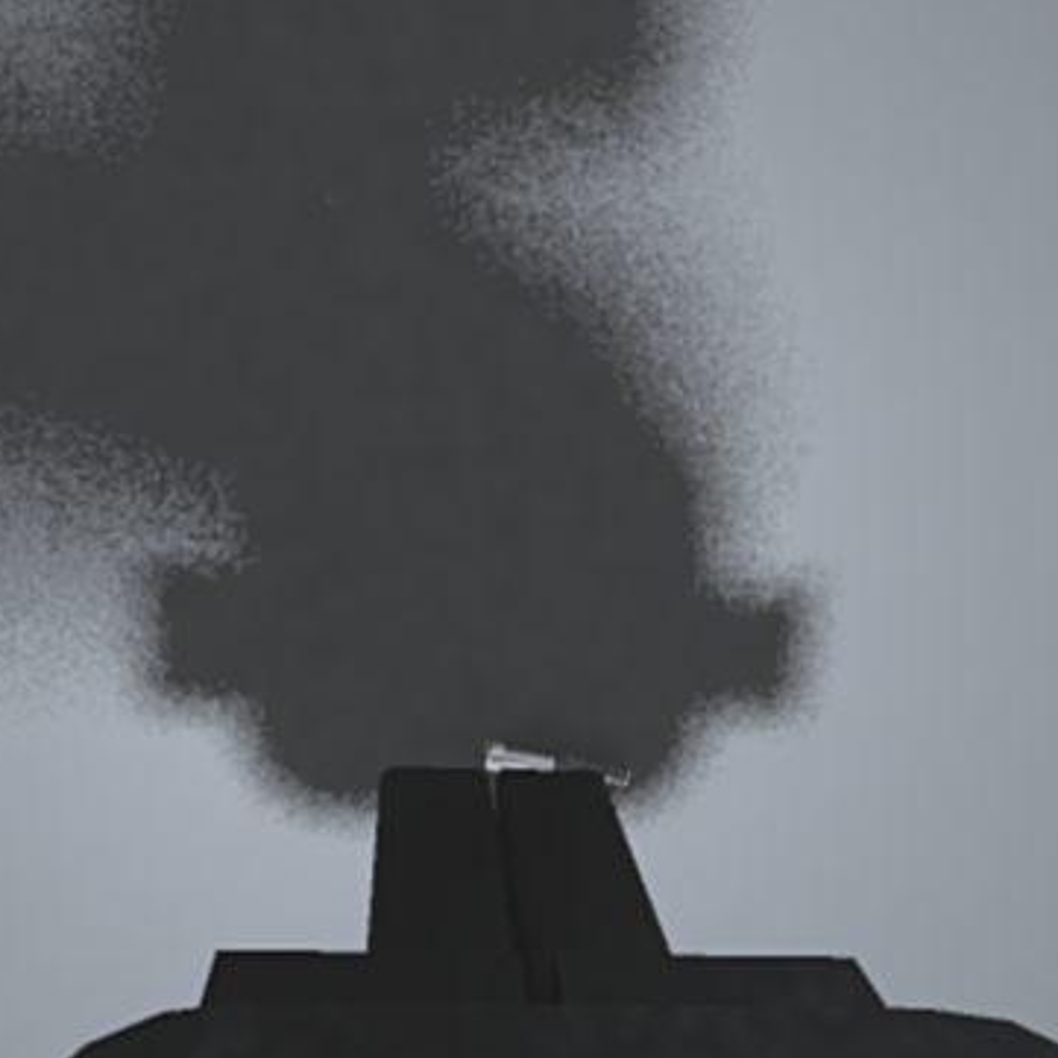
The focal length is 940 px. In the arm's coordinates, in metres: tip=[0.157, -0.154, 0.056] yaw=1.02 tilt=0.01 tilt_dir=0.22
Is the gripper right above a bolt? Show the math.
Bolt: pixel (529, 757)
Where the gripper would land: (474, 745)
Gap right in the image ~ 0.008 m
Gap up in the image ~ -0.001 m
Image right, in the arm's axes = (cos(yaw), sin(yaw)) = (cos(1.02), sin(1.02)) = (0.523, 0.852)
Image up, in the arm's axes = (-sin(yaw), cos(yaw)) = (-0.852, 0.523)
Move = gap right * image right + gap up * image up = 0.008 * (0.523, 0.852) + (-0.001) * (-0.852, 0.523) = (0.005, 0.006) m
Goal = tip + move = (0.157, -0.154) + (0.005, 0.006) = (0.162, -0.148) m
Distance to move = sqrt(0.005**2 + 0.006**2) = 0.008 m
Lined up (within 0.02 m)? 0.008 < 0.02, so yes
